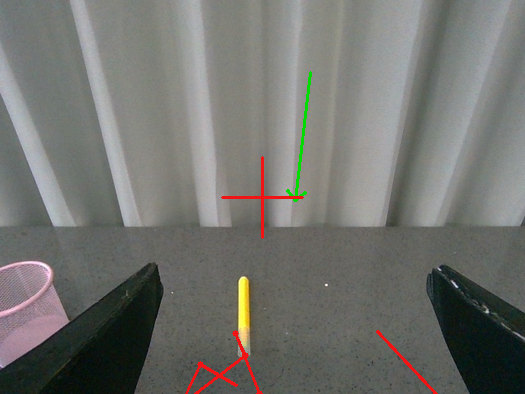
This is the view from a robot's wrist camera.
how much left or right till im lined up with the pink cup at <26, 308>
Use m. left by 0.269 m
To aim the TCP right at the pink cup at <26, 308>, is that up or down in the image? down
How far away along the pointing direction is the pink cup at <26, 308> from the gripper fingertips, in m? 0.173 m
